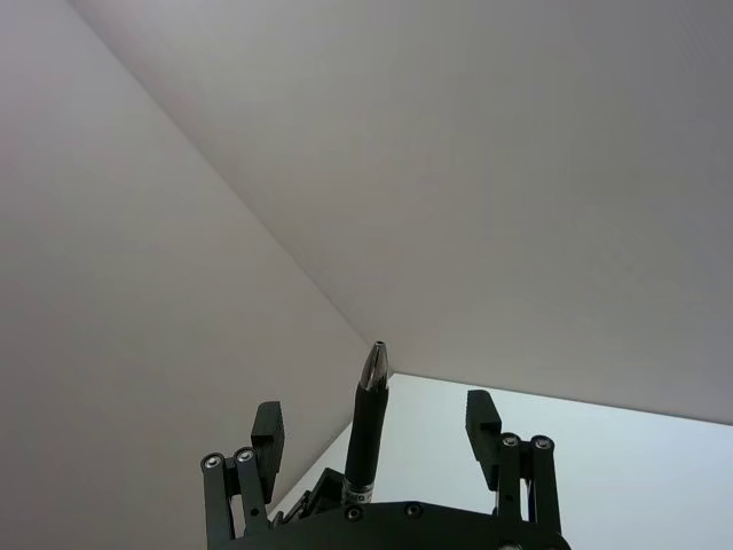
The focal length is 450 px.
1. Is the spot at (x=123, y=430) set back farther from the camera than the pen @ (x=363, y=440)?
Yes
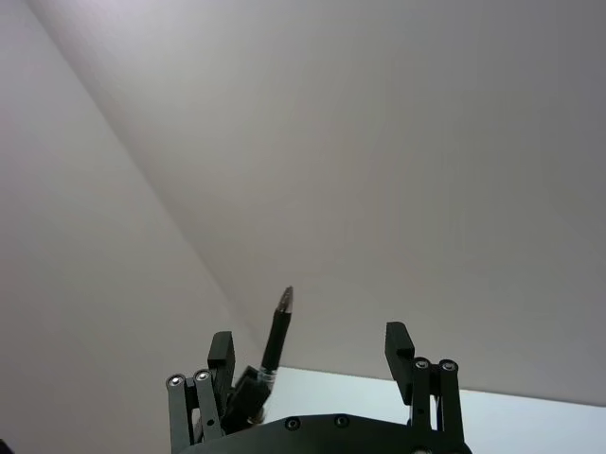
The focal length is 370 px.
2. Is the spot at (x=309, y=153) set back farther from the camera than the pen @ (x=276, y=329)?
Yes
